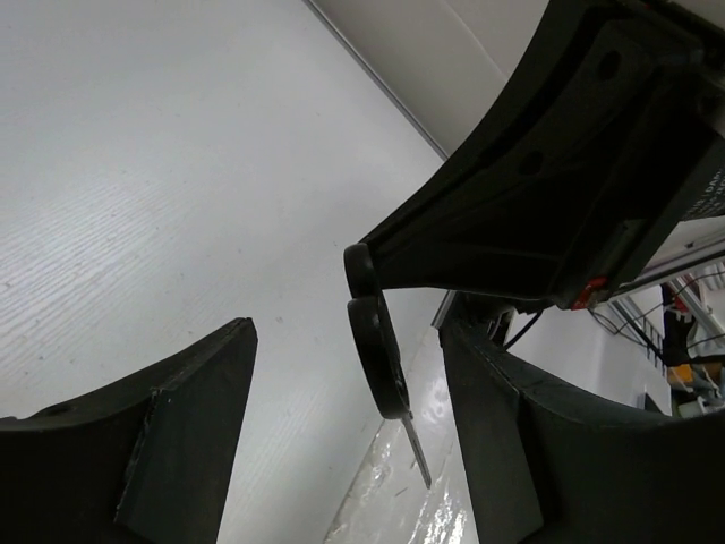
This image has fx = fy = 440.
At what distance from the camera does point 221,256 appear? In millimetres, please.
449 millimetres.
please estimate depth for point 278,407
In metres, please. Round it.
0.42 metres.
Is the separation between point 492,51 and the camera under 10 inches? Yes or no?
No.
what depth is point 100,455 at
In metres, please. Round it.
0.06 metres.
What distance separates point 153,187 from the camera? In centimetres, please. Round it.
43 centimetres.
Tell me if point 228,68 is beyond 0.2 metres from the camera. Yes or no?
Yes.
